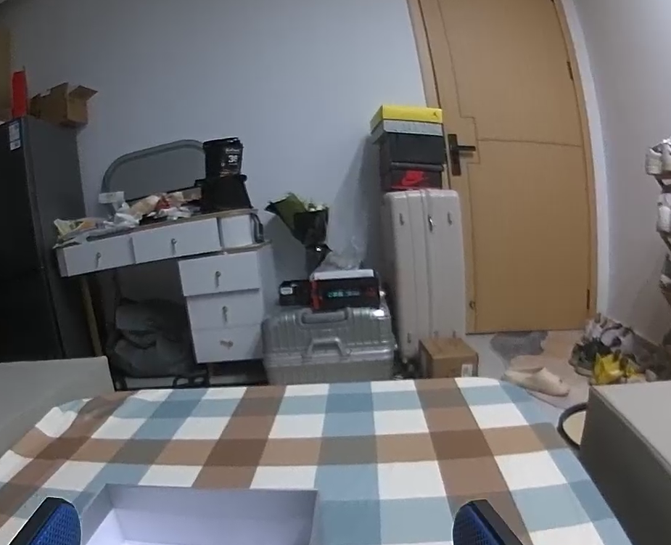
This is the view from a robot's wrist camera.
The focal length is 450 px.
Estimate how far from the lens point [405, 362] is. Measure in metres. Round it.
Around 1.77 metres.
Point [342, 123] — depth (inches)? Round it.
Approximately 84 inches.
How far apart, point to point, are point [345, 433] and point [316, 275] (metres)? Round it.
The distance is about 1.10 metres.
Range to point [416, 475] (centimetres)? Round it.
The depth is 40 centimetres.
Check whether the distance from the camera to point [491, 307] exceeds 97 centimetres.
Yes
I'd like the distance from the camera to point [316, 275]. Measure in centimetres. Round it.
It's 158 centimetres away.
